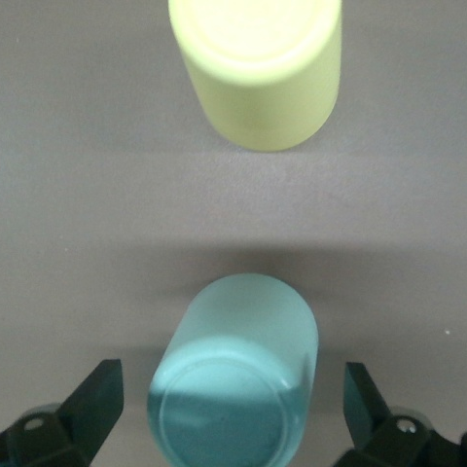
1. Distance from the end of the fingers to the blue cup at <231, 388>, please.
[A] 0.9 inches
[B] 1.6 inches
[B] 1.6 inches
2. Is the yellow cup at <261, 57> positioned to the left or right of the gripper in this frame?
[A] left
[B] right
[B] right
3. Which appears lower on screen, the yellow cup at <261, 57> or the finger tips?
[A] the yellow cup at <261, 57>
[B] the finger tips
[B] the finger tips
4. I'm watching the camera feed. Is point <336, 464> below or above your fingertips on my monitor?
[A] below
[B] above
[A] below
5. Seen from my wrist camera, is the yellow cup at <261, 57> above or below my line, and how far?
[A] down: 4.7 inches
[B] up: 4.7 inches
[B] up: 4.7 inches
